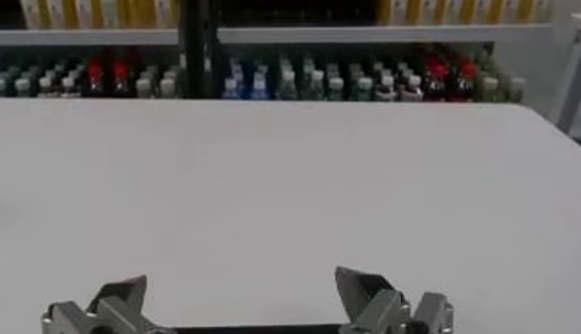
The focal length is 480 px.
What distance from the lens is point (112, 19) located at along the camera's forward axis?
1.254 metres

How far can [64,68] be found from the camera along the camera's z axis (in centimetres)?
141.0

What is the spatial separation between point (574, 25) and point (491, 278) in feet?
3.521

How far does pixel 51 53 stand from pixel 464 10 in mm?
1236

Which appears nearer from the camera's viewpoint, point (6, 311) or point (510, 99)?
point (6, 311)

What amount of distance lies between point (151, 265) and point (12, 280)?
10.1 cm

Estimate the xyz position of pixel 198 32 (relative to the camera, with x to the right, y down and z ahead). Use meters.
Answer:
(-0.232, -0.335, 1.193)

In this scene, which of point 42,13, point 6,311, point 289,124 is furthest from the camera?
point 42,13

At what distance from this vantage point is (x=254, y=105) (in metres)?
0.627

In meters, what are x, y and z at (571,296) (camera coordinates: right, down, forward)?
(0.190, 0.089, 0.350)

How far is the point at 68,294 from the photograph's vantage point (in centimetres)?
31.9

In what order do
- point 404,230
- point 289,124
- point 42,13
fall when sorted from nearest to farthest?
point 404,230, point 289,124, point 42,13

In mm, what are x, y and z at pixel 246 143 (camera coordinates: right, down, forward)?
(-50, -26, 531)

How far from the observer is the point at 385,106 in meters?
0.632

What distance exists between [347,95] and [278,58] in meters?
0.249

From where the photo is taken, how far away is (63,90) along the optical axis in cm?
132.4

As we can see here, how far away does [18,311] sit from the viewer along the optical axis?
0.988 feet

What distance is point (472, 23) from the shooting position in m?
1.334

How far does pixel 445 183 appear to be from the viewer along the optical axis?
1.551 ft

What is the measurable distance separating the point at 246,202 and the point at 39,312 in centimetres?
19.2

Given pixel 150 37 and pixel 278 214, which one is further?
pixel 150 37

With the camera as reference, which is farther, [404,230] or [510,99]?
[510,99]

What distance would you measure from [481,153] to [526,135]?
0.078 m
